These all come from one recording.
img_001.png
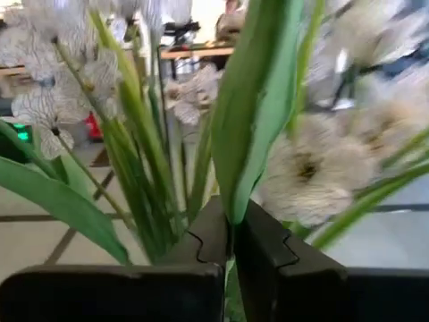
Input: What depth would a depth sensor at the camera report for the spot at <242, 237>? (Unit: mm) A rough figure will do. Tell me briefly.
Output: About 80 mm from the camera.
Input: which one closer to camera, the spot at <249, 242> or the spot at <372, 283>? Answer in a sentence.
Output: The nearer one is the spot at <372, 283>.
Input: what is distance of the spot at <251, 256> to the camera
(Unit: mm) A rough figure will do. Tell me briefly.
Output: 73 mm.
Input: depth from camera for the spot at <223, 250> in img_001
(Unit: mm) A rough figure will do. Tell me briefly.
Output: 67 mm.
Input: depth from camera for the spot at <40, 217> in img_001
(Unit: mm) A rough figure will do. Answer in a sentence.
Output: I'd estimate 1933 mm.
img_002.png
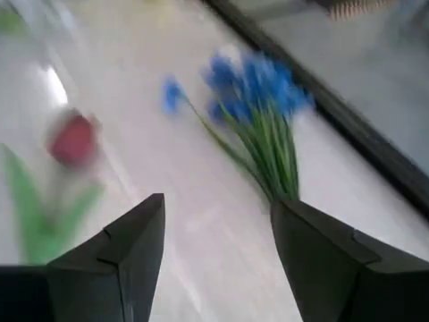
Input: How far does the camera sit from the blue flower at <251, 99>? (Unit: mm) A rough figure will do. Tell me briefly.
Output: 295 mm from the camera.
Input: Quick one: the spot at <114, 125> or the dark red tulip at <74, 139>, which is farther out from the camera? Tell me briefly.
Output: Looks like the spot at <114, 125>.
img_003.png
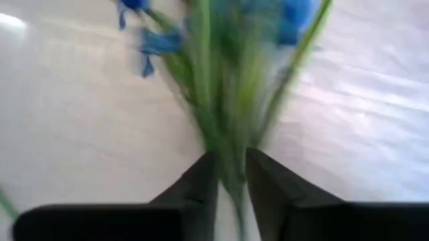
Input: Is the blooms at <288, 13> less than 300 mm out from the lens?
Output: Yes
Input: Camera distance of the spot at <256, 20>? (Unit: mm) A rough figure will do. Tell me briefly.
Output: Depth: 168 mm.
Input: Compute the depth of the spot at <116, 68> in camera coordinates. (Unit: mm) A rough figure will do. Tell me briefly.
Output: Estimated at 190 mm.
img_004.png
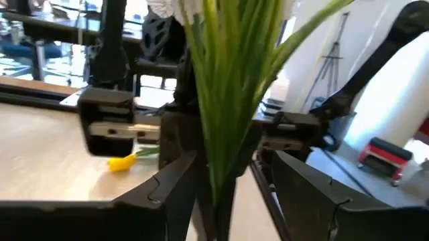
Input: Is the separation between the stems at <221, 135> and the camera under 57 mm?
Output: No
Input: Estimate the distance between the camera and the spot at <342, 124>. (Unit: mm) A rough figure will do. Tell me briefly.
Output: Estimated at 3038 mm.
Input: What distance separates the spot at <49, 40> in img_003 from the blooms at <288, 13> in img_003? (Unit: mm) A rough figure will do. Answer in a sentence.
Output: I'd say 208 mm.
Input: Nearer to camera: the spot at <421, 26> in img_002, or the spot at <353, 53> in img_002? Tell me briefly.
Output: the spot at <353, 53> in img_002
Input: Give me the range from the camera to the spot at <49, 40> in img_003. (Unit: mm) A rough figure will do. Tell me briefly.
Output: 194 mm, roughly.
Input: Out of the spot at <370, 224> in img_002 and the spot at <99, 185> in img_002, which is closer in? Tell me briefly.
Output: the spot at <99, 185> in img_002
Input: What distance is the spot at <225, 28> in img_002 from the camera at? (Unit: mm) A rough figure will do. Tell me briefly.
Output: Approximately 413 mm.
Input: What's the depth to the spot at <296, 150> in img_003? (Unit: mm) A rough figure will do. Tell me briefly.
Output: Maybe 179 mm.
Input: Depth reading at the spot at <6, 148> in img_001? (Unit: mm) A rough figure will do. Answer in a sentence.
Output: It's 2637 mm away.
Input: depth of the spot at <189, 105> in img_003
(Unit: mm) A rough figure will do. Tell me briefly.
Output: Depth: 184 mm.
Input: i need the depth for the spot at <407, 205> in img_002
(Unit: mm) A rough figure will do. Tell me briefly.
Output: Depth: 305 mm.
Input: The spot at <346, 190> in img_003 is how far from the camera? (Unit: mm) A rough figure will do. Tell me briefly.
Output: Roughly 176 mm.
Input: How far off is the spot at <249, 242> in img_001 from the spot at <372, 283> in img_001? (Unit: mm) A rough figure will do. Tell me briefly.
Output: About 41 mm, straight-line.
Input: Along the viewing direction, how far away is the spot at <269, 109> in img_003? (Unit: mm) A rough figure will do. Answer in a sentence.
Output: The camera is 177 mm from the spot at <269, 109> in img_003.
